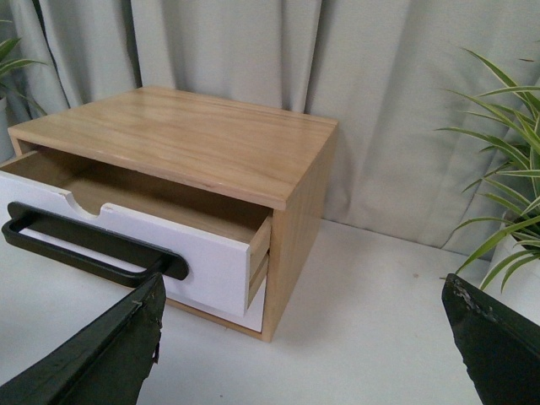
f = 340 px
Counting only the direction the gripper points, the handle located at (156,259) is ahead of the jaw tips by 6.1 inches.
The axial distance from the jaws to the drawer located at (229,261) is 5.4 inches.
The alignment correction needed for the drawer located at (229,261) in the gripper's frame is 1.6 inches to the left and 4.1 inches down.
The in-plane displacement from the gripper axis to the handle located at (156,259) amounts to 4.2 inches to the left and 4.6 inches down.
